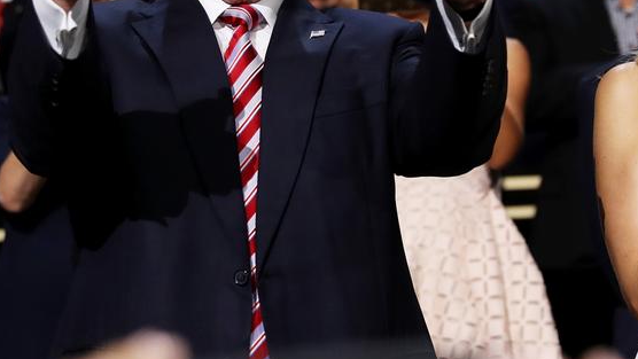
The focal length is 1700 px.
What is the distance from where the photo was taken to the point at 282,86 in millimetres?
2573

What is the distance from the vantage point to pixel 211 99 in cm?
256

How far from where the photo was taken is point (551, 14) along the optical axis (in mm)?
4802

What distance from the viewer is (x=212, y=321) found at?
96.4 inches

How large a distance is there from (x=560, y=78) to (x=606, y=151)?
159 centimetres

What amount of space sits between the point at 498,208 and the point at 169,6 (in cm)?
148

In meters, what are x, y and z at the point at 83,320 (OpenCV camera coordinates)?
(-0.36, 0.21, 2.56)

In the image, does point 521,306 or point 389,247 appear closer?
point 389,247

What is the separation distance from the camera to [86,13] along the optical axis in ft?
7.87

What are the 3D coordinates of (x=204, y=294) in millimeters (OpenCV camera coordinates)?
(-166, 167, 2465)

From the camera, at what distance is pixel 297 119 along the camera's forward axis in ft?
8.36

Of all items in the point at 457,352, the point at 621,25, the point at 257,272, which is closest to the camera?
the point at 257,272

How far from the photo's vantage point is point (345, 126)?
257 centimetres

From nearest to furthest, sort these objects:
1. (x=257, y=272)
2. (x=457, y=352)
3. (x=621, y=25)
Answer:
1. (x=257, y=272)
2. (x=457, y=352)
3. (x=621, y=25)

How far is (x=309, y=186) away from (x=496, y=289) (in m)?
1.37

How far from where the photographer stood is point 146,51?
103 inches

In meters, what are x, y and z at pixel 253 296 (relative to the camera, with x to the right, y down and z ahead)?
(-0.10, 0.17, 2.47)

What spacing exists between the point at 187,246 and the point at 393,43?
48cm

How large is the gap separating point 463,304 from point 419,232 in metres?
0.19

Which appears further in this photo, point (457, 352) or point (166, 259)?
point (457, 352)

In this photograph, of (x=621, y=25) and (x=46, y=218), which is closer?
(x=46, y=218)

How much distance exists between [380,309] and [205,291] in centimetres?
26

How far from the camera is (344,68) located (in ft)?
8.56
